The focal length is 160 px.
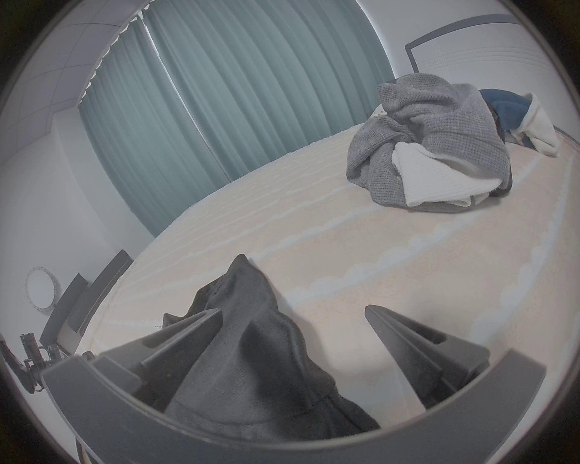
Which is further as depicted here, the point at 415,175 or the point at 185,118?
the point at 185,118

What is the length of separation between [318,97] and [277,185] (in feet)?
3.511

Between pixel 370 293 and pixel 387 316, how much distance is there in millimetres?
30

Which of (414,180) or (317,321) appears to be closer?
(317,321)

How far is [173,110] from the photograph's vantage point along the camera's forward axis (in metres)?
0.939

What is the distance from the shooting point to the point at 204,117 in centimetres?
100.7

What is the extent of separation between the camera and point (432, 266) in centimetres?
8.6

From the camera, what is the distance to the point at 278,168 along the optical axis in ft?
2.082

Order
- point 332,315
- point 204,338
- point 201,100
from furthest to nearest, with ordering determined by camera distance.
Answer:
1. point 201,100
2. point 332,315
3. point 204,338

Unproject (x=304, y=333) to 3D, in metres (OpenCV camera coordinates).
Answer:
(0.010, 0.071, 0.097)

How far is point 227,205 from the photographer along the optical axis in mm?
518

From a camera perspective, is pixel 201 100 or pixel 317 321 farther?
pixel 201 100

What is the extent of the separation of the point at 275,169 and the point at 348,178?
0.482 meters

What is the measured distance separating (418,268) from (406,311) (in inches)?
1.35

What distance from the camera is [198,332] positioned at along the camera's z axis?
0.063m

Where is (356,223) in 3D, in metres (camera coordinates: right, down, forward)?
(0.071, -0.009, 0.158)

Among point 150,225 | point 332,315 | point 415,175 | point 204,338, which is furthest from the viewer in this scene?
point 150,225

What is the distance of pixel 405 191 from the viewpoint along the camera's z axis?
0.415ft

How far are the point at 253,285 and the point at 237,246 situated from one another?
0.116 metres

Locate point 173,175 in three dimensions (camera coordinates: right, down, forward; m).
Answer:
(-1.170, -0.567, 1.299)

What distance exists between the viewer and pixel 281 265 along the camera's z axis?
162mm

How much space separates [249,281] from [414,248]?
148 millimetres

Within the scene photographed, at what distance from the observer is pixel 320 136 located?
3.686 ft
